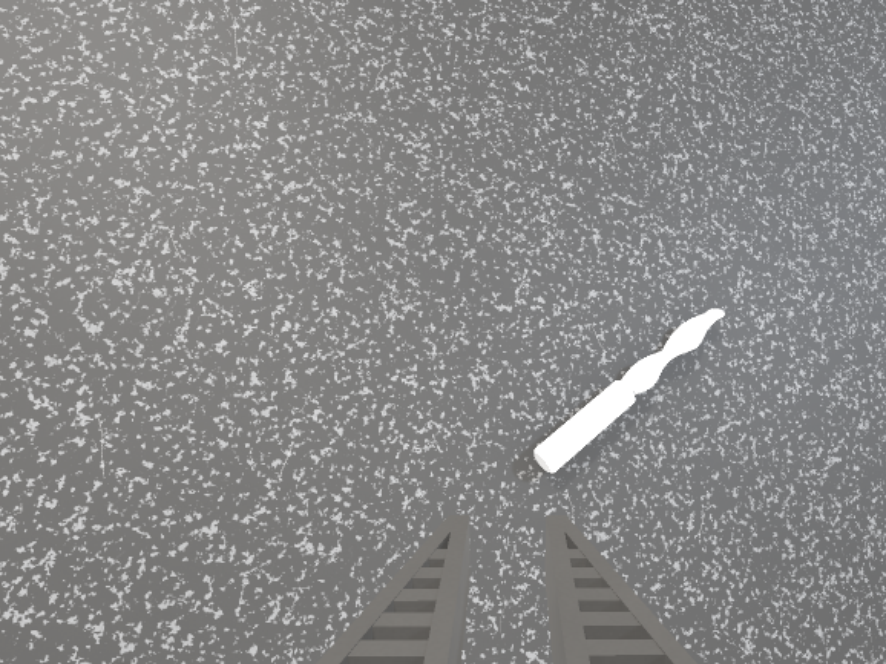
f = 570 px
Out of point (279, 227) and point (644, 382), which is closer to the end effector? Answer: point (644, 382)
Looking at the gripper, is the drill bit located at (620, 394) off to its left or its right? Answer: right
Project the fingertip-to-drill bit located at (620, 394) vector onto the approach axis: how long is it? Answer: 0.09 m
